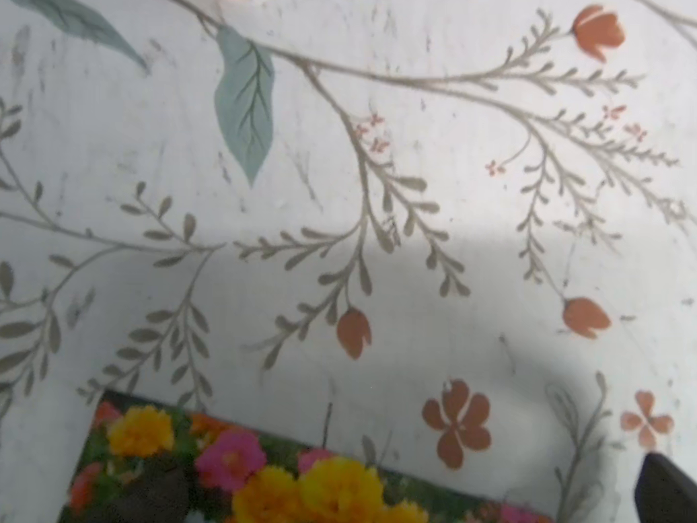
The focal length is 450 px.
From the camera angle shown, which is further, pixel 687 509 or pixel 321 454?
pixel 321 454

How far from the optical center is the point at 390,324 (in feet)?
0.359

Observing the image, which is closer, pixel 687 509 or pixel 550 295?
pixel 687 509

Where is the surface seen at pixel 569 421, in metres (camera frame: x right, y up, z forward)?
(0.053, -0.035, 0.105)

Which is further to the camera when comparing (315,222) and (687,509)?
(315,222)

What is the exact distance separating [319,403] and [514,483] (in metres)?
0.048

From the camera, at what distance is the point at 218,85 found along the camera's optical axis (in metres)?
0.118

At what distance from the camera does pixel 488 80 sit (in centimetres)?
11.5

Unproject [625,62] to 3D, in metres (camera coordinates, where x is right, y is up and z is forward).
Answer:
(0.077, 0.052, 0.114)

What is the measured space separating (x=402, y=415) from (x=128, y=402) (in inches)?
2.43

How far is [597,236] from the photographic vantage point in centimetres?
10.9

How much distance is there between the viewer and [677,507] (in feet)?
0.255

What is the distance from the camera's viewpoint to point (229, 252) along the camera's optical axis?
0.113 metres

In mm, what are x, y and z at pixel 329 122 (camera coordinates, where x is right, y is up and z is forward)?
(-4, 34, 116)

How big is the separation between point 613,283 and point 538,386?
1.23 inches

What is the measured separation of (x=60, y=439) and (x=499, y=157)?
0.119 metres

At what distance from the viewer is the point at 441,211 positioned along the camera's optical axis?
0.367 ft

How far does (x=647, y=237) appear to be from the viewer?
0.109 meters

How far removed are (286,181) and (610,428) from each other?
96 mm

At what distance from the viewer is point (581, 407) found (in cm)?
10.5

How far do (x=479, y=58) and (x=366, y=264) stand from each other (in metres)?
0.061
